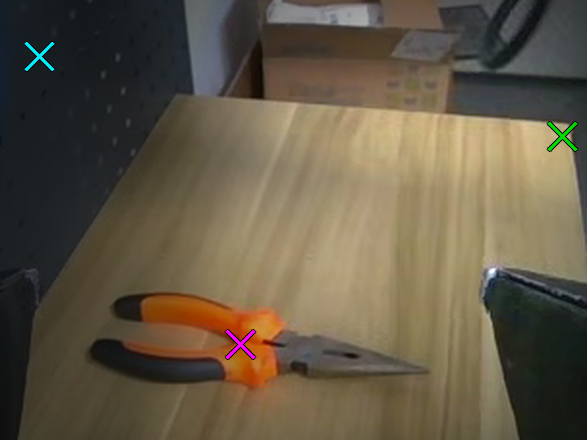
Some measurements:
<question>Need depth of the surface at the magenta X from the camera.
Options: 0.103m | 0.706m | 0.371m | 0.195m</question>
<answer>0.371m</answer>
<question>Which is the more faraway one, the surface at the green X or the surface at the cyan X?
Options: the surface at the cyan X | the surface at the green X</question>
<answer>the surface at the green X</answer>
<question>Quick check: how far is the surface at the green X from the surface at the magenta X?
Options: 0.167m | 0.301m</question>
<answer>0.301m</answer>
